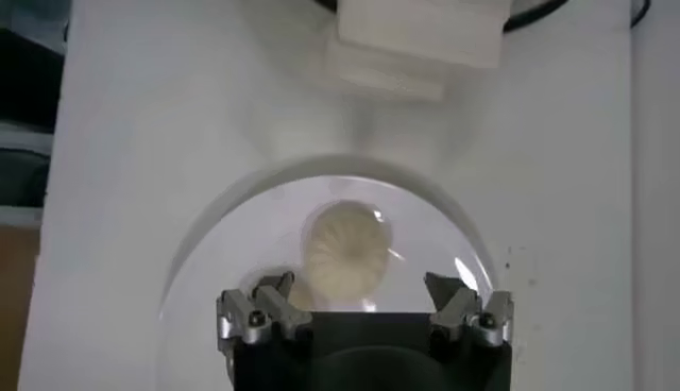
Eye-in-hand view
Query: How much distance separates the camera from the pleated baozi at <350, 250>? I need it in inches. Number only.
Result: 13.2
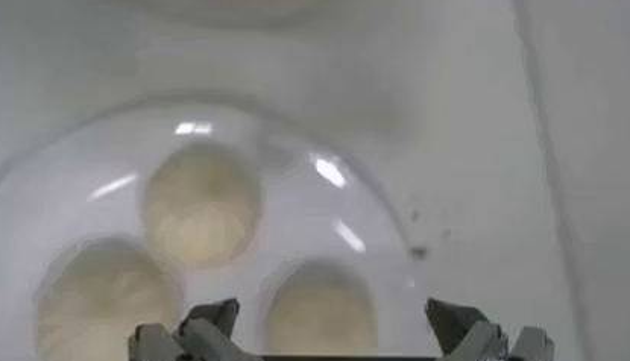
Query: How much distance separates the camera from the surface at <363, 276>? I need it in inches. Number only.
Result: 14.7
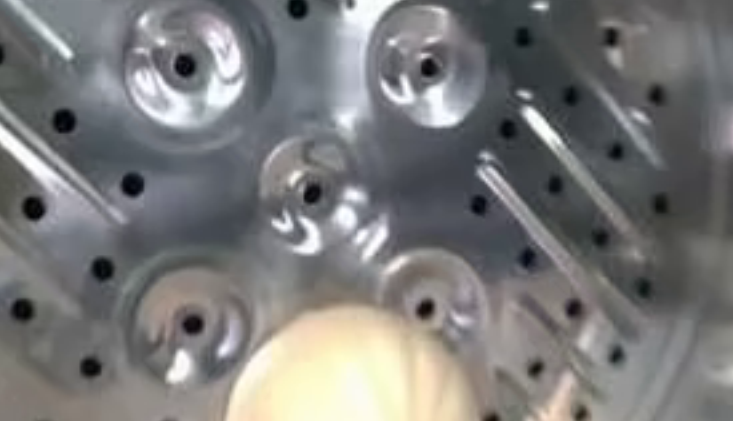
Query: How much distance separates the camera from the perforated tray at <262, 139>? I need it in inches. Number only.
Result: 9.9
